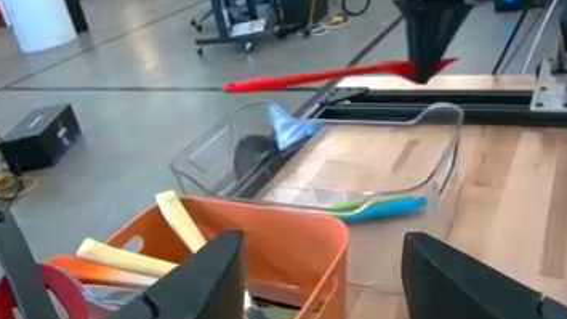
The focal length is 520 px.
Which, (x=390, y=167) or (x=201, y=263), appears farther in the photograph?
(x=390, y=167)

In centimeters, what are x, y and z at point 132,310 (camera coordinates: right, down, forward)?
(-2.1, 2.0, 7.0)

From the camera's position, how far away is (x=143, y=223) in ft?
1.547

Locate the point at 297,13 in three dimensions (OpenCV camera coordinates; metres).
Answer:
(0.116, -1.281, 4.572)

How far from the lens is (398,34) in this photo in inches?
154.29

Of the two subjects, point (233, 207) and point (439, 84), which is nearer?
point (233, 207)

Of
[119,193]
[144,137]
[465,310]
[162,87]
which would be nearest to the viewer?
[465,310]

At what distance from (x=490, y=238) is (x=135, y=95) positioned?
3696 millimetres

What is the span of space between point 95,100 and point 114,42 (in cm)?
164.0

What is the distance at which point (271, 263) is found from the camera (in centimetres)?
46.2

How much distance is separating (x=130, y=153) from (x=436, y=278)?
3.026 metres

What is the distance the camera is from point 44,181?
2.860m

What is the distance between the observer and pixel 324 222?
415mm

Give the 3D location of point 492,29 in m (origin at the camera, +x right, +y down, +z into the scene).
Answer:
(1.441, -0.896, 3.588)

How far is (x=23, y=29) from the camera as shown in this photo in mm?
5193

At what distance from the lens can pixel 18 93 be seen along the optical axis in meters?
4.445

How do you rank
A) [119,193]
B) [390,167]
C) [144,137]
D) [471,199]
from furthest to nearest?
[144,137], [119,193], [390,167], [471,199]

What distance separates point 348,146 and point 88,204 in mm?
2124

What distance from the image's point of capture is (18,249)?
347 millimetres

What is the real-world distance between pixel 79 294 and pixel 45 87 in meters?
4.640

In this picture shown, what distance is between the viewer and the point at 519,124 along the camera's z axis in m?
0.652

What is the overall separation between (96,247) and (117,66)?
461.8cm

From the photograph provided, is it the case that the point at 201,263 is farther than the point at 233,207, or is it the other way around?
the point at 233,207
